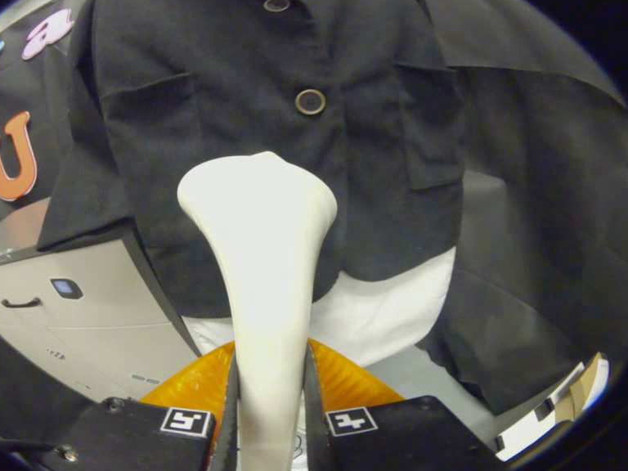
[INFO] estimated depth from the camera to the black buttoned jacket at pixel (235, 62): 0.15 metres
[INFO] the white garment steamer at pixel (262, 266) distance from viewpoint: 0.12 metres
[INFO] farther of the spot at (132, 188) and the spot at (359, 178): the spot at (359, 178)
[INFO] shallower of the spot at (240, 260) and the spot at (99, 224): the spot at (240, 260)
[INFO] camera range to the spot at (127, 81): 0.13 metres
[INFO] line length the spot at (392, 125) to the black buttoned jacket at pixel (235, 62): 0.15 metres
